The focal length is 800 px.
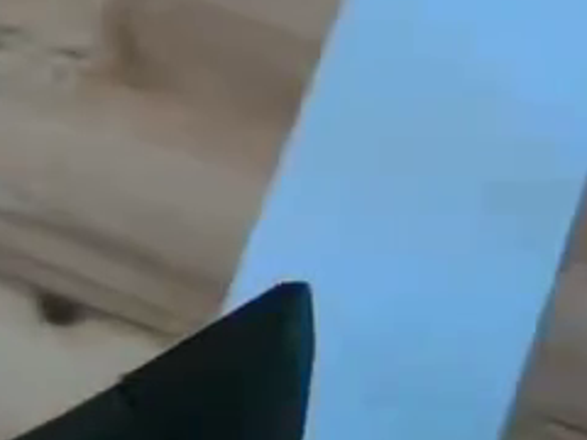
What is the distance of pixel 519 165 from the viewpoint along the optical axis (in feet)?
0.42

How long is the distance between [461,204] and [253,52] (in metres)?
0.05

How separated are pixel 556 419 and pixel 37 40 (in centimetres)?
11.9

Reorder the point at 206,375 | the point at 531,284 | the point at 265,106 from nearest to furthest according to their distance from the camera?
the point at 206,375
the point at 531,284
the point at 265,106

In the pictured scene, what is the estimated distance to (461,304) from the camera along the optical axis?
0.13m

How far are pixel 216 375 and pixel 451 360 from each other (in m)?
0.06

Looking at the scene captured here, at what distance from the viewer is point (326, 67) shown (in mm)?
140

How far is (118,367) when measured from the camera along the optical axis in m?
0.15

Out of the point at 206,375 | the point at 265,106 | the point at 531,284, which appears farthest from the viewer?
the point at 265,106

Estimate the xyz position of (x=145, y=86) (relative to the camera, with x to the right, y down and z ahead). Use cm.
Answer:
(-2.6, -2.5, 15.6)

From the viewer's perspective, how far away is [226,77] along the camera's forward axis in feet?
0.50

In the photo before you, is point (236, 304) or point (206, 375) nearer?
point (206, 375)

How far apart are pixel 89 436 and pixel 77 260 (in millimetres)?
92

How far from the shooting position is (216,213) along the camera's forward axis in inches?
5.87

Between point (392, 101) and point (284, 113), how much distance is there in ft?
0.07

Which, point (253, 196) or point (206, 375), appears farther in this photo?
point (253, 196)

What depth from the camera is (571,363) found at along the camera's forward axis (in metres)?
0.13

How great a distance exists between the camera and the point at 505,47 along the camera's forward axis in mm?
131

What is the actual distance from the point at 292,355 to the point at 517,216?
0.06 m

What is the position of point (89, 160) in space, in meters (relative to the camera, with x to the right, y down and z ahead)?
(-0.036, -0.011, 0.158)

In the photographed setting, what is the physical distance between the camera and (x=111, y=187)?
0.512ft

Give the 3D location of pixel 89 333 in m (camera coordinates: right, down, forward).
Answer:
(-0.035, 0.020, 0.154)

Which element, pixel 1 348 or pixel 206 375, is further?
pixel 1 348
